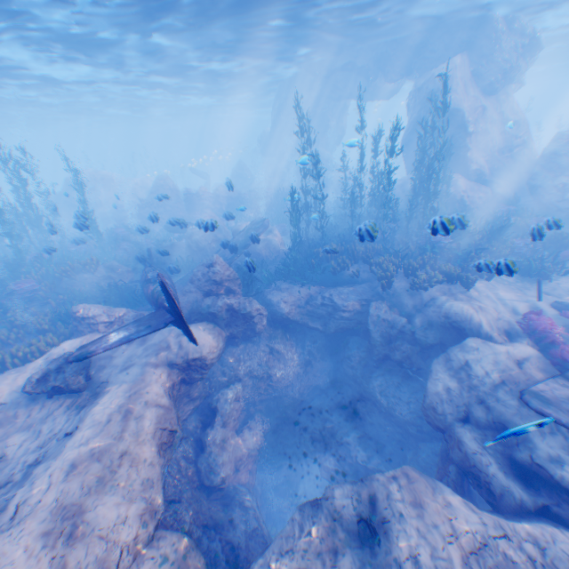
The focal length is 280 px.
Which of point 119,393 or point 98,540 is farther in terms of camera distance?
point 119,393

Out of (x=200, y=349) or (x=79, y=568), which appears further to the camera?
(x=200, y=349)

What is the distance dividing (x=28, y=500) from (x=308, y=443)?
10368mm

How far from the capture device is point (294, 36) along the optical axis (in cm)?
1930

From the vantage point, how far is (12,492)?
5305 millimetres

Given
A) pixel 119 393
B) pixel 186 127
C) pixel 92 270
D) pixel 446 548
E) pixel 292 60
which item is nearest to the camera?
pixel 446 548

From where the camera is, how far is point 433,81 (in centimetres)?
1900

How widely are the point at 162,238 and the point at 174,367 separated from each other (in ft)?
60.1

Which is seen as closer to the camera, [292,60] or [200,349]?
[200,349]

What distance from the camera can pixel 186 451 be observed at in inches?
352

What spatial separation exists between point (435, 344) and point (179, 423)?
8.99 meters

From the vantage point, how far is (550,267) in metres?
13.5

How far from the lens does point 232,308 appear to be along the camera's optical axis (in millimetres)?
10578

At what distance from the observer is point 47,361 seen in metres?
8.88

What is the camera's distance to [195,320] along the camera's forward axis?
10.9m

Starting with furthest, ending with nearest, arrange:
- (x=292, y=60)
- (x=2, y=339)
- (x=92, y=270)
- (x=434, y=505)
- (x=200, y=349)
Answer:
1. (x=292, y=60)
2. (x=92, y=270)
3. (x=2, y=339)
4. (x=200, y=349)
5. (x=434, y=505)

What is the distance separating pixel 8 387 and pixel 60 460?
3.91 meters

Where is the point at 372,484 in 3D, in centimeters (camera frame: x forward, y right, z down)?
(607, 189, 428)

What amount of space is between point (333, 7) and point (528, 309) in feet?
59.1

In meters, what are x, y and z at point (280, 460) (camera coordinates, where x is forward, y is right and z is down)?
(14.13, -0.20, 8.77)

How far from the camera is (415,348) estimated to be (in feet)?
35.5

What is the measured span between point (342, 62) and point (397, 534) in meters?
29.7

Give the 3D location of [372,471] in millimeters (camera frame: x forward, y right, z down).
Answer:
(11500, 3576, 7565)
